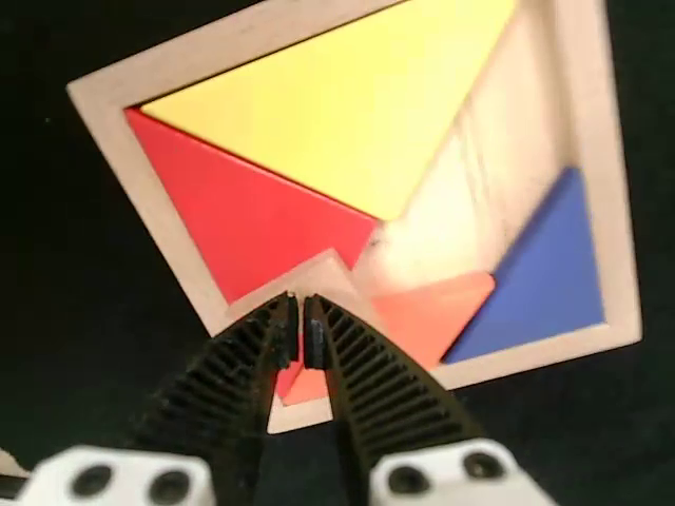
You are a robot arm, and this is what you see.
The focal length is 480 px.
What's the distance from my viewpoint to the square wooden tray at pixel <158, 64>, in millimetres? 109
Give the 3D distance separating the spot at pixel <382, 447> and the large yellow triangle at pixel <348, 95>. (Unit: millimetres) 77
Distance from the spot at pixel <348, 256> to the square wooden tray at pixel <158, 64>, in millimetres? 66
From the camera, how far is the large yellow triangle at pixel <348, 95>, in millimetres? 114
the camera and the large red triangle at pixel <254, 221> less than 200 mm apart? Yep.
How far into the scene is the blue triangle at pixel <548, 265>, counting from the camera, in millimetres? 134
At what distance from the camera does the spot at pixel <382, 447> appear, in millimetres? 82
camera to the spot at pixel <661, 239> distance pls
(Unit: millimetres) 140
